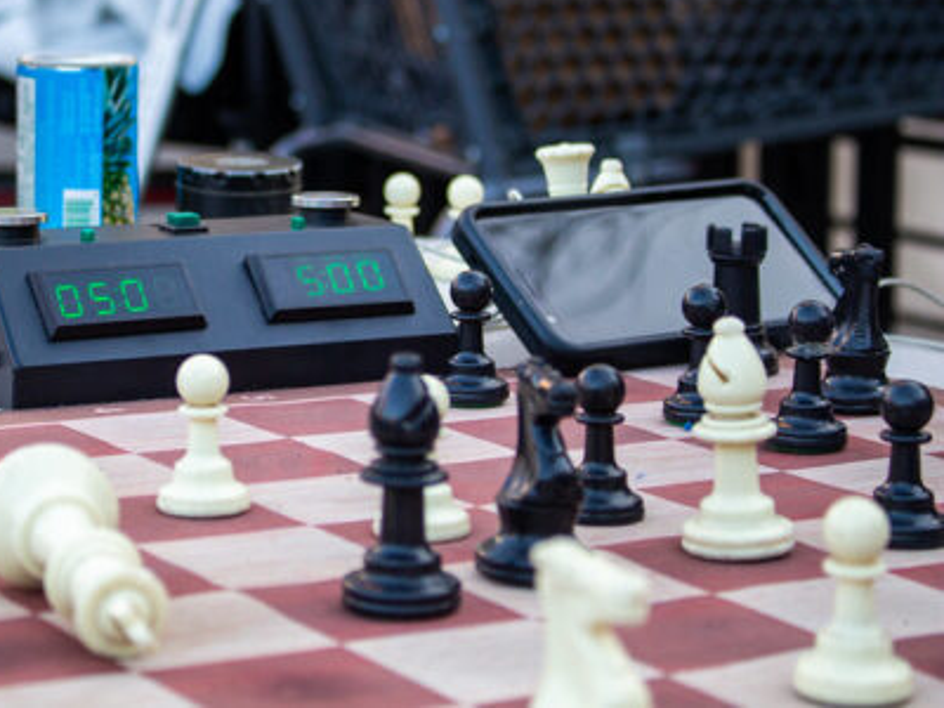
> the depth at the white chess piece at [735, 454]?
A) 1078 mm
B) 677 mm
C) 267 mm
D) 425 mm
A
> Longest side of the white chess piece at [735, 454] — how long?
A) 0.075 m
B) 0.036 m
A
